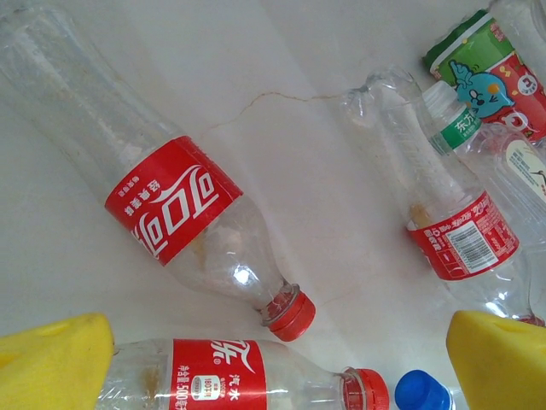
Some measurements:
Question: Which way should the barcode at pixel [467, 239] slide to reach the farther side edge of the photo, left or right?
Answer: left

Question: Suppose a sheet of paper hides the photo's left half. Would most of the barcode be hidden?
Answer: no

